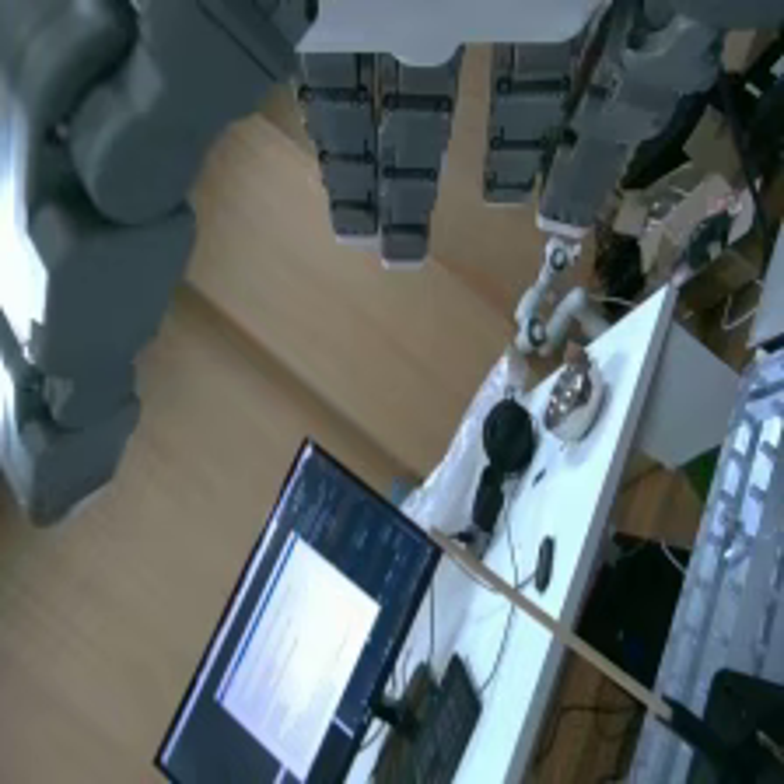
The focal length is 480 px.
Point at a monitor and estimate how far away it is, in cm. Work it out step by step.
Pixel: (292, 673)
Edges: (230, 606), (385, 678)
Size in the image = √((385 - 230)² + (678 - 606)²) = 171 px
Actual size ≈ 32.0 cm
Depth = focal length · actual size / size in the image = 480 · 32.0 / 171 = 89.8 cm
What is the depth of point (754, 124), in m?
1.898
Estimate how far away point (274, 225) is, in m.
2.735
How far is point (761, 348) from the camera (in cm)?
37.1
